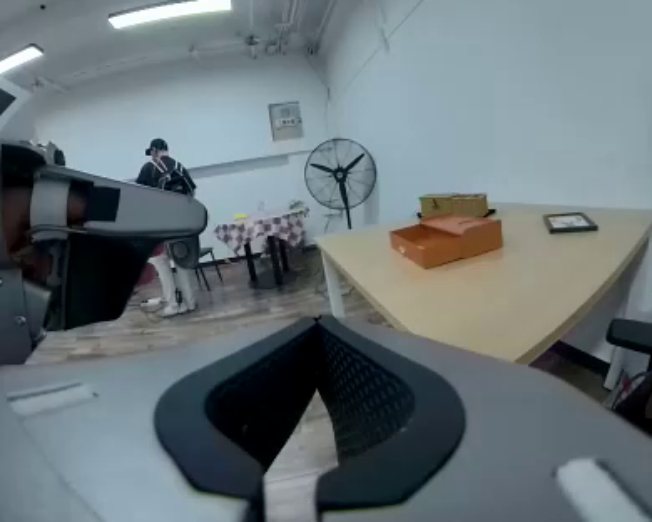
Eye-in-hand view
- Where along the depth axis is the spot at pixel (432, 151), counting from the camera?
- 157 cm
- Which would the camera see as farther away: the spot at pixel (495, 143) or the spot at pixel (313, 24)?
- the spot at pixel (313, 24)
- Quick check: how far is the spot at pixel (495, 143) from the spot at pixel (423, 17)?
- 100 cm
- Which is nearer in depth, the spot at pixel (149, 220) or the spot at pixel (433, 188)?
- the spot at pixel (149, 220)
